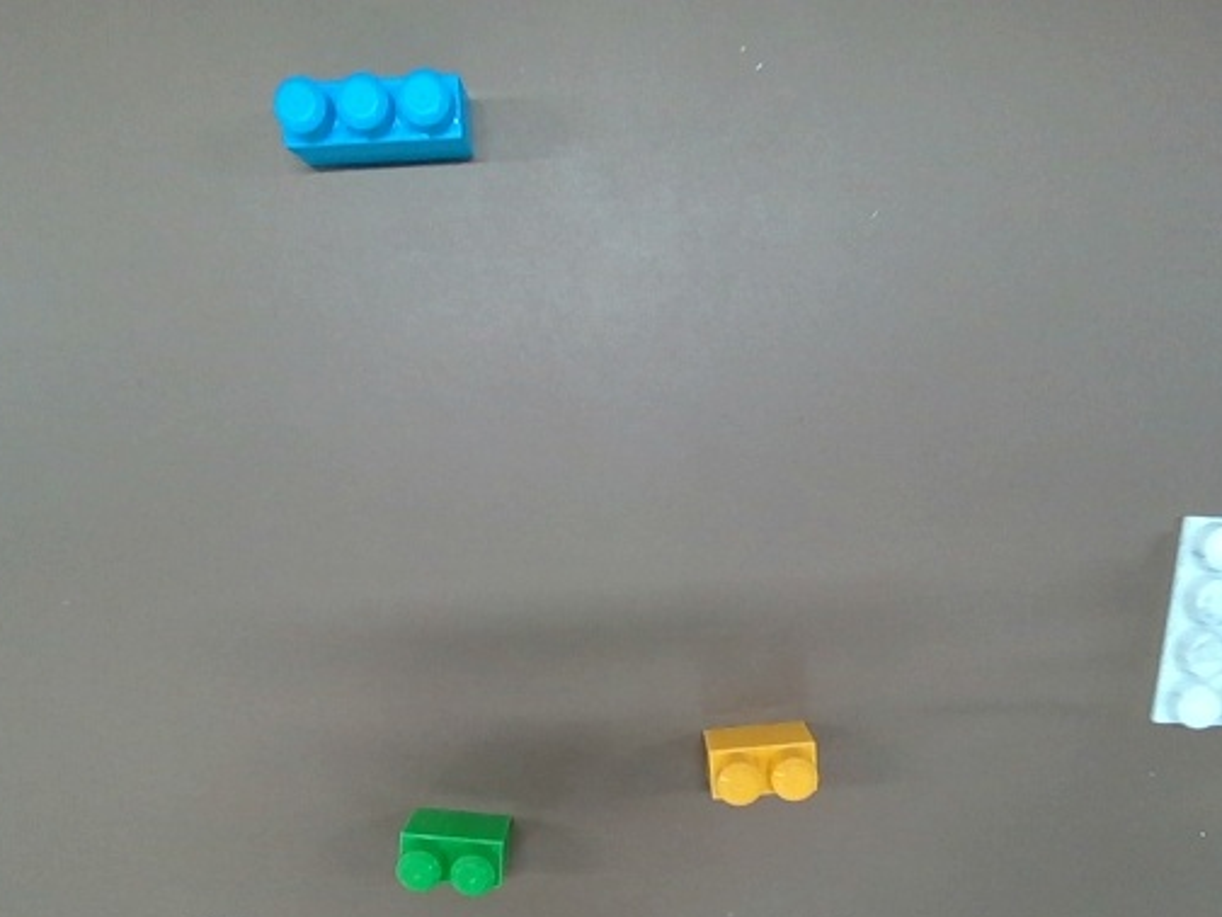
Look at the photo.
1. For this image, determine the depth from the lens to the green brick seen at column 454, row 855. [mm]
558 millimeters
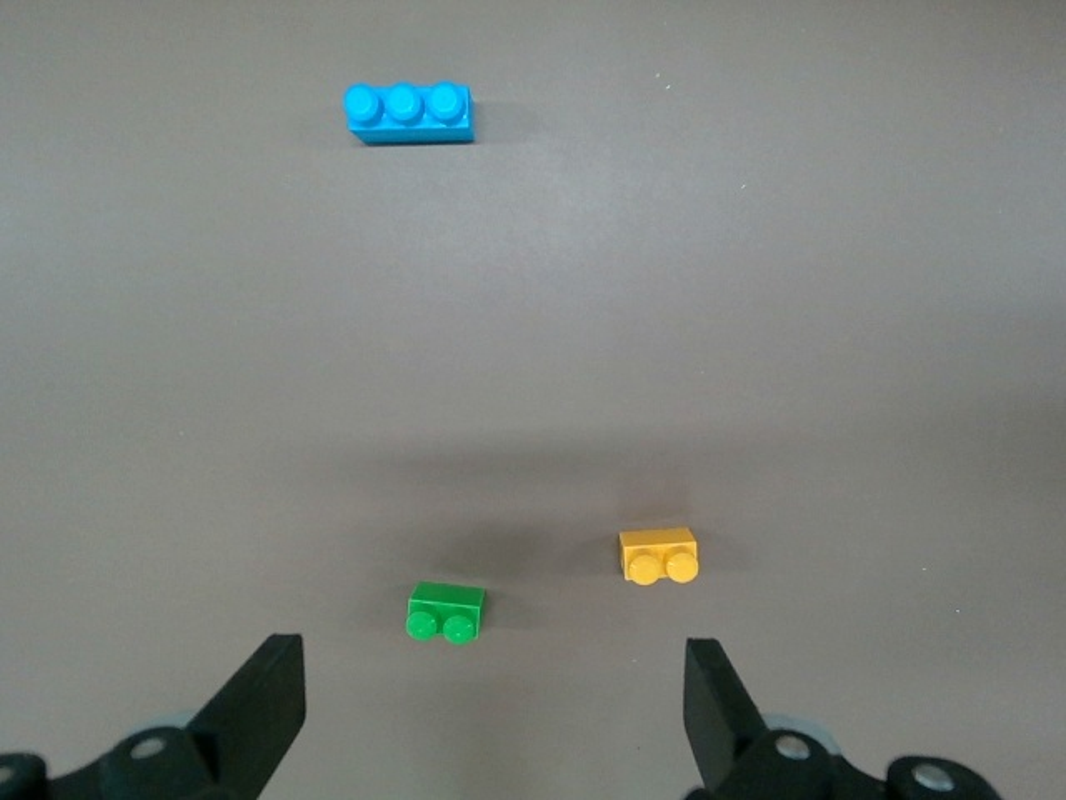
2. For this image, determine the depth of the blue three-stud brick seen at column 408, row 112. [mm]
484 millimeters
